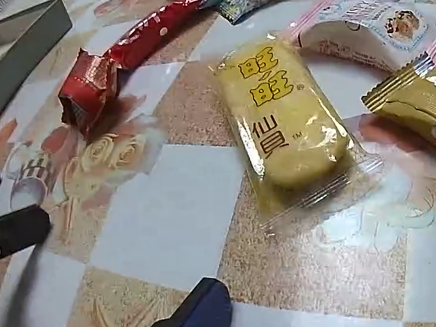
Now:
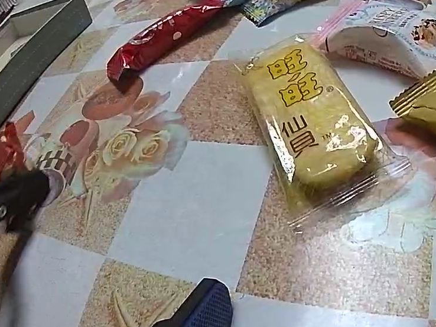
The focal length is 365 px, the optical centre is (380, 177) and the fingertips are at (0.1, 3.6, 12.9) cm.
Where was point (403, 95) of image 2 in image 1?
[376, 90]
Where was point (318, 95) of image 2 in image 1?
[289, 93]
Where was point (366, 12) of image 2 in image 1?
[340, 5]
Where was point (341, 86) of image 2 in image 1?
[312, 83]
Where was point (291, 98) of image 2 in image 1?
[261, 97]
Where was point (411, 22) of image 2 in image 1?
[385, 15]
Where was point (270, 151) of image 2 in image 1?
[242, 152]
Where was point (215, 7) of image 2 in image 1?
[194, 5]
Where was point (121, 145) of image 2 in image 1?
[99, 151]
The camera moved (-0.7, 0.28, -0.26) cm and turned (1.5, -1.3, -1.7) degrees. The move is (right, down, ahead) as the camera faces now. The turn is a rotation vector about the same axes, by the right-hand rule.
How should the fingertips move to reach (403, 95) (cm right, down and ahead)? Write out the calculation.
In image 1: (376, 90)
Lens distortion: small
Corrected for the turn = (376, 90) rotated by (-1.5, 1.3, 1.7) degrees = (387, 100)
Disparity in x = 387 - 403 = -16 px
Pixels from centre = 387 - 380 = 7 px
Depth = (focal length * move right - pixels from centre * move ahead) / disparity = (365 * (-0.7) - 7 * (-0.26)) / (-16) = (-255.5 - (-1.82)) / (-16) = -253.68 / (-16) = 15.9 cm
Right of the camera = (x - centre x) * depth / focal length = (403 - 380) * 15.9 / 365 = 1.0 cm
Down from the camera = (y - centre y) * depth / focal length = (95 - 177) * 15.9 / 365 = -3.6 cm
Offset = (right, down, depth) - fingertips = (1.0, -3.6, 15.9) - (0.1, 3.6, 12.9) = (0.9, -7.2, 3.0) cm
If I closed now, would that point be between the fingertips? no
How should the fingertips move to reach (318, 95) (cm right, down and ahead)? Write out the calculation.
In image 1: (289, 93)
Lens distortion: too large to triangulate
Depth ≈ 14.2 cm
Right of the camera = (x - centre x) * depth / focal length = (318 - 380) * 14.2 / 365 = -2.4 cm
Down from the camera = (y - centre y) * depth / focal length = (95 - 177) * 14.2 / 365 = -3.2 cm
Offset = (right, down, depth) - fingertips = (-2.4, -3.2, 14.2) - (0.1, 3.6, 12.9) = (-2.5, -6.8, 1.3) cm
If I closed now, would that point be between the fingertips? no
